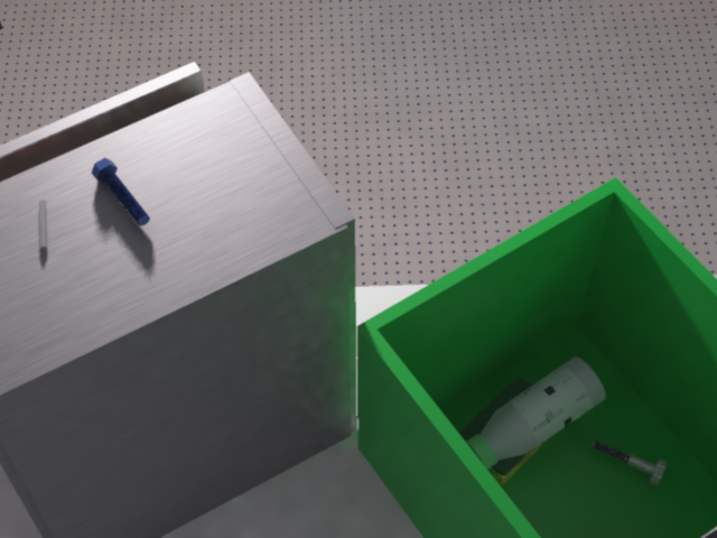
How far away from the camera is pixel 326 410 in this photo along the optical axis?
3.601 feet

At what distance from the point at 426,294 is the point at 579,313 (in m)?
0.27

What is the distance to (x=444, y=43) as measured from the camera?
2620 mm

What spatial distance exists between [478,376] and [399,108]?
1414 mm

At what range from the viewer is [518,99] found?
2.53m

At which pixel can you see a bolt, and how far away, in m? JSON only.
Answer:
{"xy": [634, 462], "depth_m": 1.132}

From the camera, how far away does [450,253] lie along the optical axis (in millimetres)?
2328

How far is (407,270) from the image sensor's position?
7.573 ft

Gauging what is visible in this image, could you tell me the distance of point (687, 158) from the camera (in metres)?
2.45

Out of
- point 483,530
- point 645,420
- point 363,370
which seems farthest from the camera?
point 645,420

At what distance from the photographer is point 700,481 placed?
113.9cm

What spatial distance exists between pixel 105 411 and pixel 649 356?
1.641ft

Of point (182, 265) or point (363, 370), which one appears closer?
point (182, 265)

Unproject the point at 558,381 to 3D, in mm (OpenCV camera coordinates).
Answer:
(175, 99, 1107)

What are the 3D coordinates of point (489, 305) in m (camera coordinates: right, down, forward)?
(0.111, 0.031, 1.068)

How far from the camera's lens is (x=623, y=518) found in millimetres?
1119

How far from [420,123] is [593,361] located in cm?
135.1

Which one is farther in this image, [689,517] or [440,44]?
[440,44]

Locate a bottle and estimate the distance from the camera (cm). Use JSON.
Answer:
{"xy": [538, 413], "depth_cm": 109.5}
